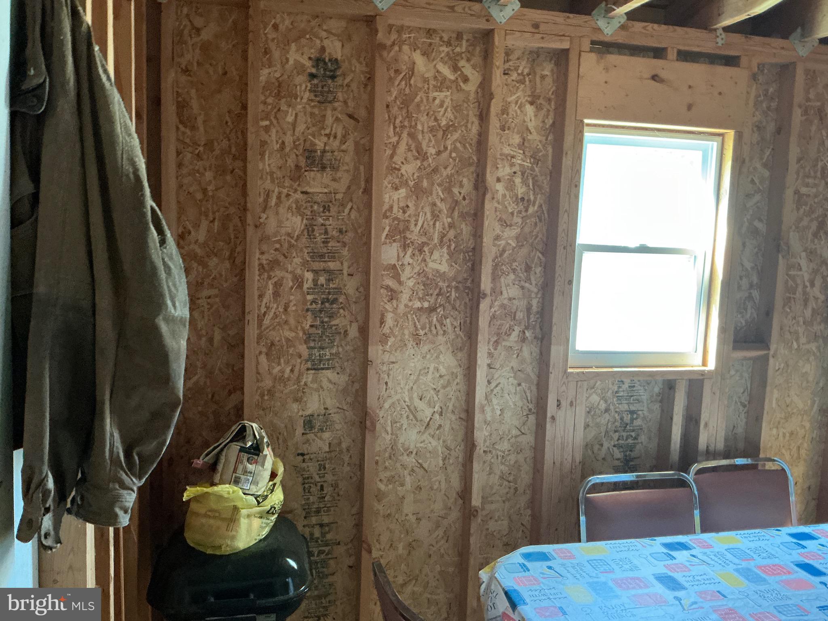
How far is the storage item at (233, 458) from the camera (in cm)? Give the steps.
Opposite edges: (213, 484), (266, 435)
Real size ≈ 21.1 cm
Size in the image = √((266 - 213)² + (484 - 435)²) = 72 px
Focal length ≈ 670 px
Distance = focal length × real size / size in the image = 670 × 21.1 / 72 = 196.3 cm
